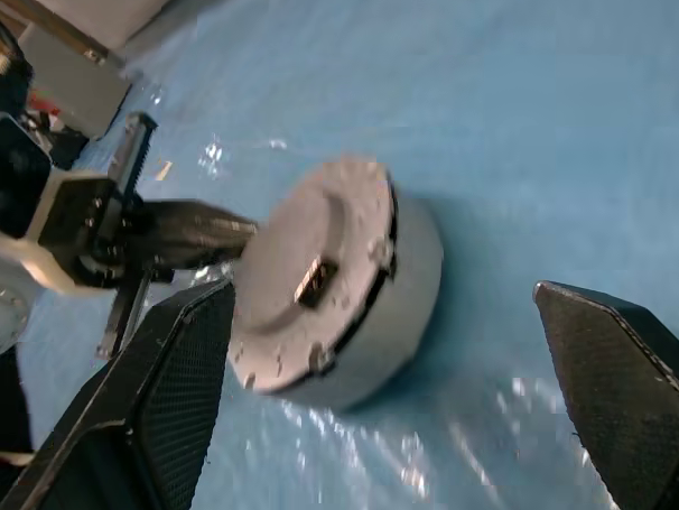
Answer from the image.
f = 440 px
(1) Report the depth value at pixel x=259, y=63.
a. 0.696 metres
b. 2.539 metres
c. 1.330 metres
d. 0.365 metres
Solution: d. 0.365 metres
(2) Report the depth value at pixel x=610, y=430.
a. 0.075 metres
b. 0.107 metres
Solution: a. 0.075 metres
(3) Report the depth value at pixel x=595, y=164.
a. 0.298 metres
b. 0.136 metres
Solution: b. 0.136 metres
(4) Report the depth value at pixel x=336, y=121.
a. 0.148 metres
b. 0.405 metres
c. 0.245 metres
Solution: c. 0.245 metres
(5) Report the depth value at pixel x=591, y=387.
a. 0.036 metres
b. 0.054 metres
c. 0.080 metres
Solution: c. 0.080 metres
(6) Report the depth value at pixel x=463, y=349.
a. 0.137 metres
b. 0.090 metres
Solution: a. 0.137 metres
(7) Find the distance between pixel x=123, y=439 and the camera.
a. 0.056 metres
b. 0.026 metres
Solution: a. 0.056 metres
